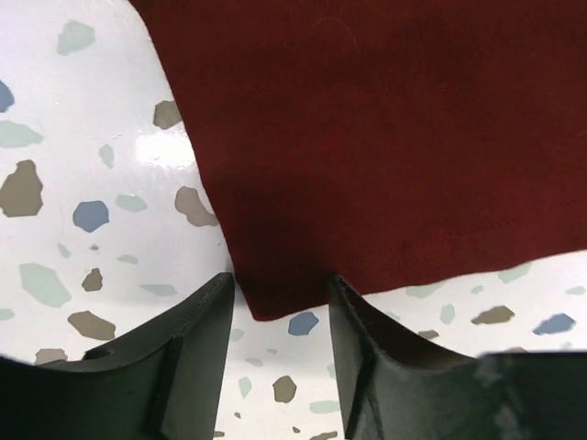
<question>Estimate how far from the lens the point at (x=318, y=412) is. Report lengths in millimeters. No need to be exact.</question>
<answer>193 mm</answer>
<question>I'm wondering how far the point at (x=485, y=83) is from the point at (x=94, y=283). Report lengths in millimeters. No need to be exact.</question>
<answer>168 mm</answer>
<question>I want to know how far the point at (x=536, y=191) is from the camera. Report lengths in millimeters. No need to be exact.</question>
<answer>133 mm</answer>
